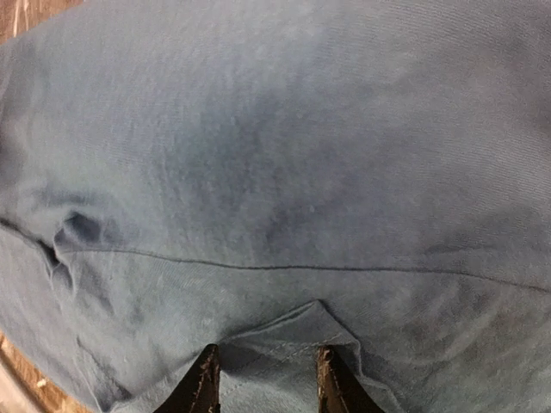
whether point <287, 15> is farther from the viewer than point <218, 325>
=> no
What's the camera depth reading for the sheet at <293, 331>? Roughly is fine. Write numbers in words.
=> nine centimetres
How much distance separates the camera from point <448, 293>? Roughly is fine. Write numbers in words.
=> eight centimetres
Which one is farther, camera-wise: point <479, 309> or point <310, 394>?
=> point <310, 394>
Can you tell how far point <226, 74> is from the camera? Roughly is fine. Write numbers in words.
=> nine centimetres
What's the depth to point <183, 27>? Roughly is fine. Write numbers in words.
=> nine centimetres
